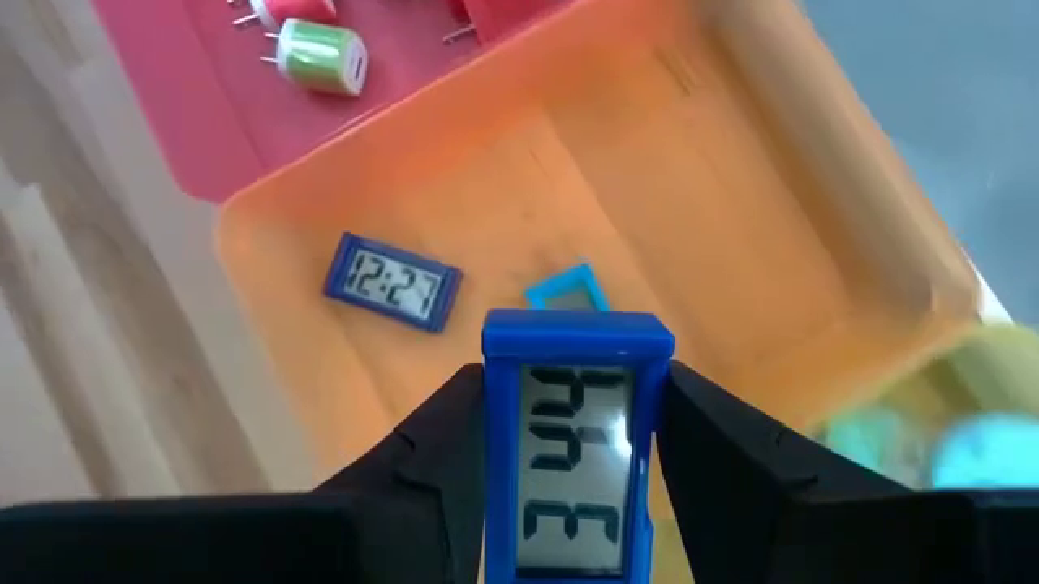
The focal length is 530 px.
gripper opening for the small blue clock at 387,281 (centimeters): 3.3
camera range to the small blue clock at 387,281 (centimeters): 26.2
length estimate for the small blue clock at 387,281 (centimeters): 6.3
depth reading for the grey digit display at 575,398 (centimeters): 9.3
